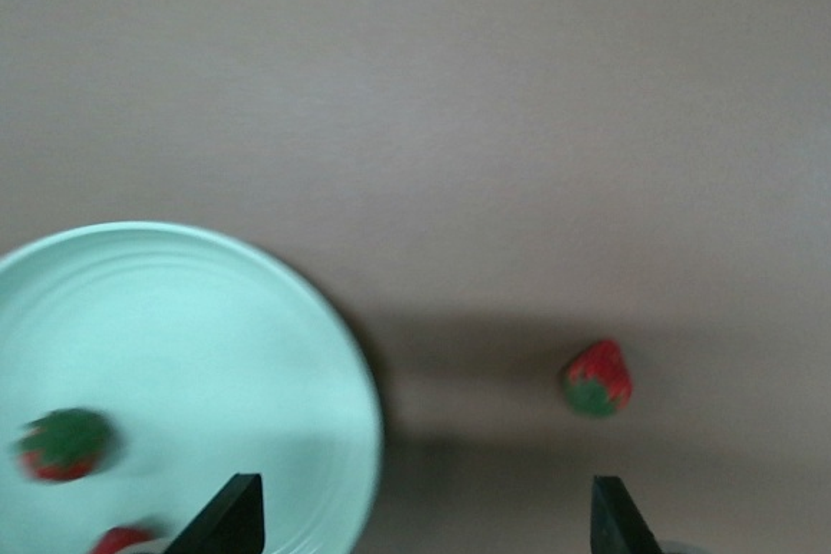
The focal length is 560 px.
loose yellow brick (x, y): not visible
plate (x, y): <188, 358>
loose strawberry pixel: <596, 379>
